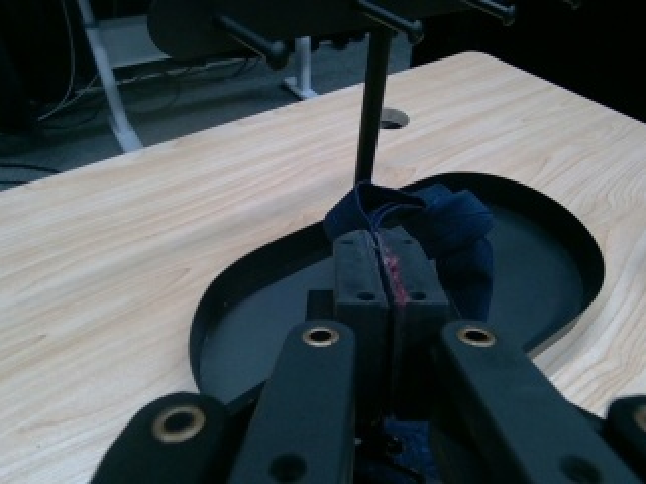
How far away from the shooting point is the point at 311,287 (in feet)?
1.02

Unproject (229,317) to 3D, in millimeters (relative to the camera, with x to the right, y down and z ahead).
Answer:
(-62, 50, 292)

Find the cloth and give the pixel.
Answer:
(426, 228)

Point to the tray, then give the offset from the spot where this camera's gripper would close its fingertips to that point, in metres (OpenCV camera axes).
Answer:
[564,236], offset (0.180, -0.012, 0.229)

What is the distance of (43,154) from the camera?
4.923ft

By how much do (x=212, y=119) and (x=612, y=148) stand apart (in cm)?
146.9

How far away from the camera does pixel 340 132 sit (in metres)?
0.47

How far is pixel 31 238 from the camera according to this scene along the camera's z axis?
0.34 m

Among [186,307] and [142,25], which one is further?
[142,25]

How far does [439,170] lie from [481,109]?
14.3 cm

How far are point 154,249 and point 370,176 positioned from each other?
174mm

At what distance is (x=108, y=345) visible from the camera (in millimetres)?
278

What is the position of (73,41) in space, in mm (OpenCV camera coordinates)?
(-917, -740, 1616)

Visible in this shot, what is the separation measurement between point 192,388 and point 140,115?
164.9 cm

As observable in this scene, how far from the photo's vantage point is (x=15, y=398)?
252 mm

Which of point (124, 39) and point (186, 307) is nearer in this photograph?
point (186, 307)

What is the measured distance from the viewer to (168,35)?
0.507 feet

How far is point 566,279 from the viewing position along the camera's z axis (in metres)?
0.32

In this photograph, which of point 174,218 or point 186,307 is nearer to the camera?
point 186,307
